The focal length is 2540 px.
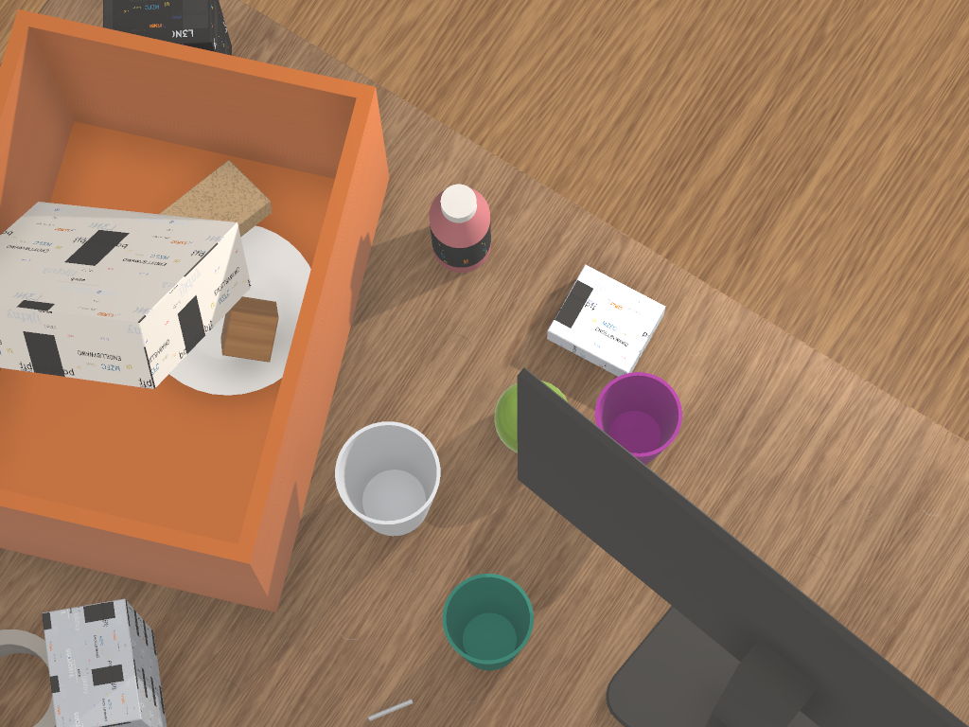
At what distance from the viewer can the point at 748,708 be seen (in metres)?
1.978

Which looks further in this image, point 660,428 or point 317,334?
point 660,428

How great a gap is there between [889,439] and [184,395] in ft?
2.002

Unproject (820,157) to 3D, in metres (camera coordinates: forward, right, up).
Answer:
(3.260, 0.431, 0.264)

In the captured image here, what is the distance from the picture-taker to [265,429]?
219.8 cm

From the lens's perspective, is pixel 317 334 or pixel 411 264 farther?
pixel 411 264

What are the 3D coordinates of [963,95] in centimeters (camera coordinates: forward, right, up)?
(328.0, 61.8, 34.6)

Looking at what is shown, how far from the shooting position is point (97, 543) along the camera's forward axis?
2028 millimetres

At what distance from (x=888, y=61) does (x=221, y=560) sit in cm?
160.8

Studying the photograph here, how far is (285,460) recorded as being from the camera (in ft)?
6.602

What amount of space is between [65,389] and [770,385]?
2.007ft

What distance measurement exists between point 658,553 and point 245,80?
52.5 cm

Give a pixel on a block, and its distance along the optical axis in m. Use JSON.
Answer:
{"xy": [250, 329], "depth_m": 2.163}

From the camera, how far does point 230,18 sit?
7.555ft

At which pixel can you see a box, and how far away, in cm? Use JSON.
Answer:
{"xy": [606, 322], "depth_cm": 219.4}

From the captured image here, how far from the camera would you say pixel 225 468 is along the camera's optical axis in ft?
7.185

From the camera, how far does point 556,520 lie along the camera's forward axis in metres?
2.177

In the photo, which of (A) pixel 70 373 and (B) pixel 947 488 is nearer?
(A) pixel 70 373

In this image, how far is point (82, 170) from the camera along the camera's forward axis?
2.263 m
